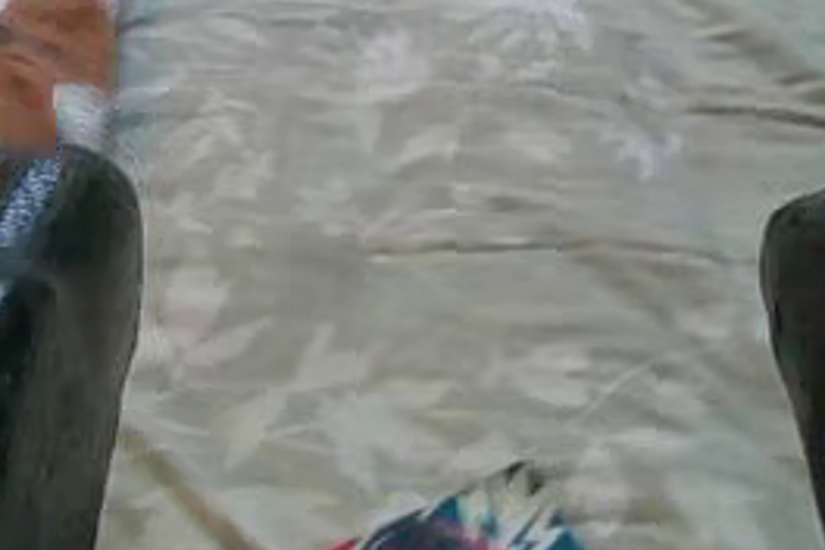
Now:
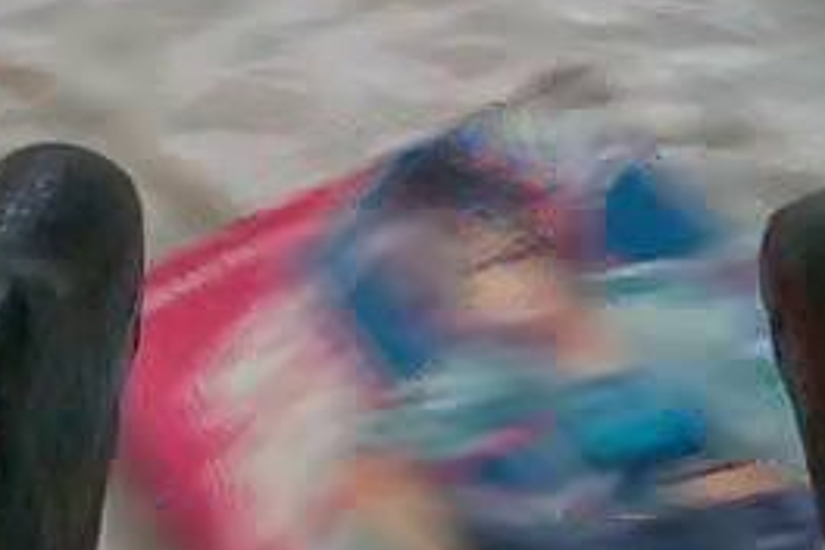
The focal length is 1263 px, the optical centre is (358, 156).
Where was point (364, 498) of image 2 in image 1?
out of view
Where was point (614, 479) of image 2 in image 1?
out of view
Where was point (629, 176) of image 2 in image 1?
out of view
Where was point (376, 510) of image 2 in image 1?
out of view
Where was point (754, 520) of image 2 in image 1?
out of view
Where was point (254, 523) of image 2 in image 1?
out of view
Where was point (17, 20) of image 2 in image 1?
hidden
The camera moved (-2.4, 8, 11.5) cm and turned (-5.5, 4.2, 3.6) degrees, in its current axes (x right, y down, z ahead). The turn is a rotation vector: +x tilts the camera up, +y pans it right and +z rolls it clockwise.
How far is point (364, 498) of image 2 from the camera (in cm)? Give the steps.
In image 1: out of view, so can't triangulate
Estimated depth ≈ 24.0 cm
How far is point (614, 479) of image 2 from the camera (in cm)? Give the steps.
In image 1: out of view, so can't triangulate
Estimated depth ≈ 24.4 cm
